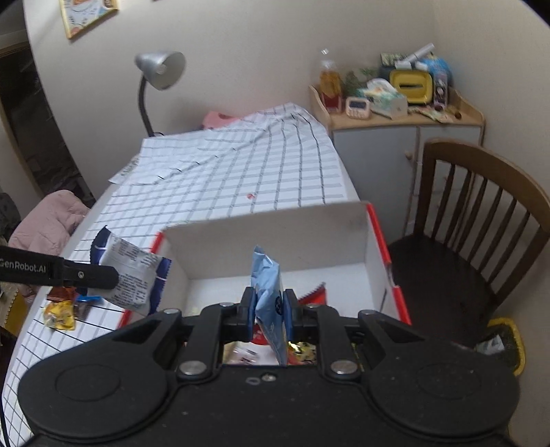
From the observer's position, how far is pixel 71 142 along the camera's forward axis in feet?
3.315

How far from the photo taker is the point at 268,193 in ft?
1.797

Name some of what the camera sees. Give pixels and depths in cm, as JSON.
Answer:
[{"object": "cluttered cabinet", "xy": [375, 166], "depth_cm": 76.7}, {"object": "light blue snack packet", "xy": [266, 285], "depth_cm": 13.4}, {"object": "desk lamp", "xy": [160, 72], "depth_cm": 61.5}, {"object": "wooden chair", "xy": [474, 220], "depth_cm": 59.3}, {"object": "box", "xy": [275, 237], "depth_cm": 33.6}]

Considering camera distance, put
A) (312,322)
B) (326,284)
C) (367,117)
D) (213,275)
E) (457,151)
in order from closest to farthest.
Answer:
(312,322) → (326,284) → (213,275) → (457,151) → (367,117)

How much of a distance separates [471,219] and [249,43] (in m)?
0.991

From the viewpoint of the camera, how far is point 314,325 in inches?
3.67

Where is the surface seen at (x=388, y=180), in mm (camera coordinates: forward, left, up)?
(800, -407, 187)

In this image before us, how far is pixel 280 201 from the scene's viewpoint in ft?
1.692

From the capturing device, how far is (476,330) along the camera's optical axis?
1.574 ft

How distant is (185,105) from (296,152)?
62.1 cm

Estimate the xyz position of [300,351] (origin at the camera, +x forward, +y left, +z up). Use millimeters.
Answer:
(220, -28, -109)

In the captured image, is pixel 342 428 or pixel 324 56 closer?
pixel 342 428

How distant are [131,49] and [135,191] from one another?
0.670 m

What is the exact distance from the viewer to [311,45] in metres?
0.784

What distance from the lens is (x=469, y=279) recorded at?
0.592 metres

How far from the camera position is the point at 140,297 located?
20.3 cm

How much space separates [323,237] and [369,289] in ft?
0.315

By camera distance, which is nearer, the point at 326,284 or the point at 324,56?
the point at 326,284
